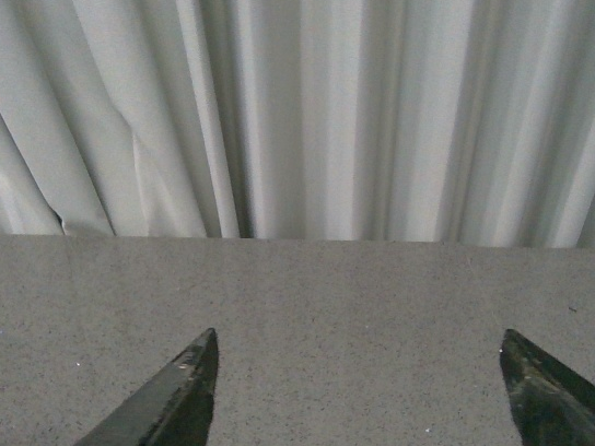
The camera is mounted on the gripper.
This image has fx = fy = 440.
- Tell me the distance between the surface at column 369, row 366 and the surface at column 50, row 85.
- Around 58.2 centimeters.
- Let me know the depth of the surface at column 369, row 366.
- It's roughly 46.6 centimeters from the lens.
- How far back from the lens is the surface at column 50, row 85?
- 64.0 centimeters from the camera.
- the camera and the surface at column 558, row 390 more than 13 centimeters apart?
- no
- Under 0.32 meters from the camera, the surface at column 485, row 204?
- no
